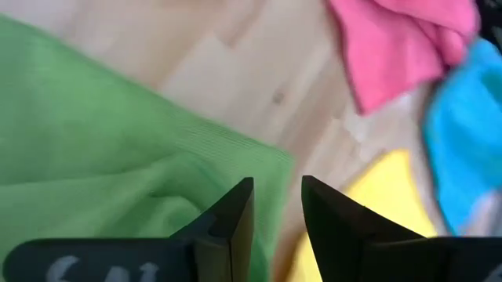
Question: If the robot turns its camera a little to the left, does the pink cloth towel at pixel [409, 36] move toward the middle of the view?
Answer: No.

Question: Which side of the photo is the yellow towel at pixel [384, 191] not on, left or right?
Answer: Left.

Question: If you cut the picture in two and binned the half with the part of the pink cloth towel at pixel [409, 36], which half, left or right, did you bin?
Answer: Right.

